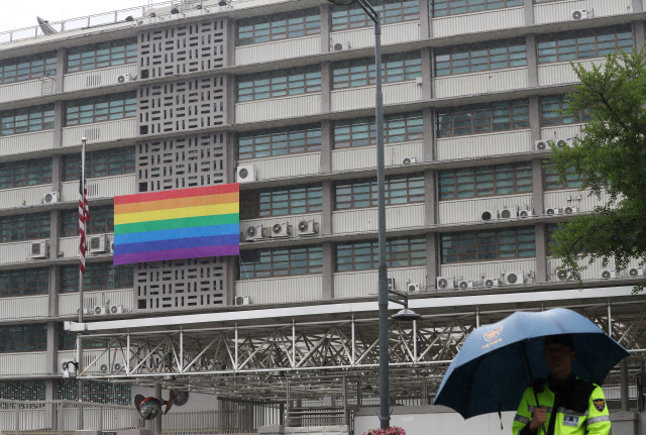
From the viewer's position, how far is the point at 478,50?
38500mm

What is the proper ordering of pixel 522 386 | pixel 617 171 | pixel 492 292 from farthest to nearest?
1. pixel 492 292
2. pixel 617 171
3. pixel 522 386

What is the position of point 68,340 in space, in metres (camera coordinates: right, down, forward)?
(-11.68, 5.64, 42.94)

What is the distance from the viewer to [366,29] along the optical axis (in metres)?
39.7

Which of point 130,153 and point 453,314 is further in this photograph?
point 130,153

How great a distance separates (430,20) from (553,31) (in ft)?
16.6

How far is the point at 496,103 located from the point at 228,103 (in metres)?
11.4

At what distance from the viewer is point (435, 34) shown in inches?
1533

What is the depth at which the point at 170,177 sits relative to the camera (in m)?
40.8

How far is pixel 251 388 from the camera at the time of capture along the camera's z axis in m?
35.6

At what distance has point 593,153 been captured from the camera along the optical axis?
71.7 ft

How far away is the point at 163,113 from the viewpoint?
136 feet

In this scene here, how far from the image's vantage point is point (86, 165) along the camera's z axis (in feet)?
144

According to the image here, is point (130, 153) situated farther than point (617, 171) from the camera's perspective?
Yes

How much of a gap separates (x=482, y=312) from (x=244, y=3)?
2202 cm

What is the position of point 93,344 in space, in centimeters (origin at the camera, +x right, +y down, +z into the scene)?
(-1040, 576, 4244)

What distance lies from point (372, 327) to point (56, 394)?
66.6 feet

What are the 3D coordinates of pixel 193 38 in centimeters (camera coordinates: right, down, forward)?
(-573, -789, 4138)

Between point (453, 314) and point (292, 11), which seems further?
point (292, 11)

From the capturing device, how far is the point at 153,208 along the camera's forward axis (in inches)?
1593

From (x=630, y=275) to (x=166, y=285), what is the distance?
1889 cm

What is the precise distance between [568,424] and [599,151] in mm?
15868

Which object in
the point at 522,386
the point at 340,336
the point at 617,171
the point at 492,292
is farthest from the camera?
the point at 492,292
